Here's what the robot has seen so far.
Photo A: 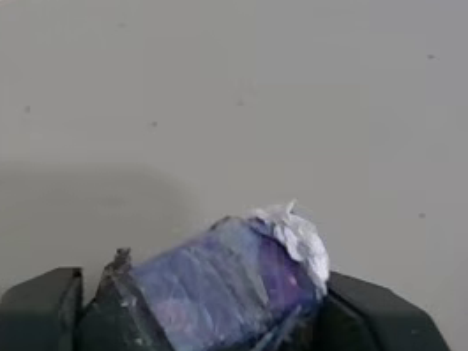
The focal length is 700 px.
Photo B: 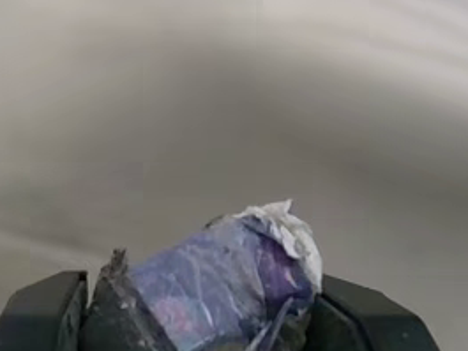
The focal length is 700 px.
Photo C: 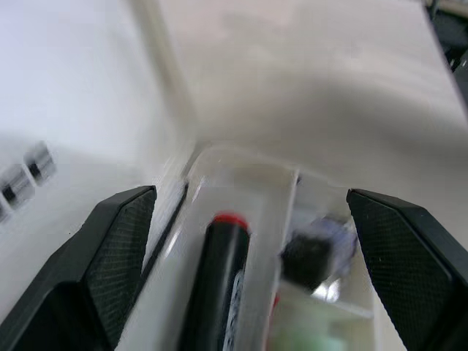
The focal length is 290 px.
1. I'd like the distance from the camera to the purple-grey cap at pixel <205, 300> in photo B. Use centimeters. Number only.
9.1
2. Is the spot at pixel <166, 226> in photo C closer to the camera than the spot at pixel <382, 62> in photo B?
yes
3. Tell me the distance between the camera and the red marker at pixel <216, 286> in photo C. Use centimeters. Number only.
11.2
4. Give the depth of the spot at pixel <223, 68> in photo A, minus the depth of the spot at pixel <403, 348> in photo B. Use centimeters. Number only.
6.5
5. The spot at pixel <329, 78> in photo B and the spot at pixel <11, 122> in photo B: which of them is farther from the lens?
spot at pixel <329, 78> in photo B
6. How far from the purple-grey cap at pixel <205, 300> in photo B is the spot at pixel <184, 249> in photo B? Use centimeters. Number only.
0.8
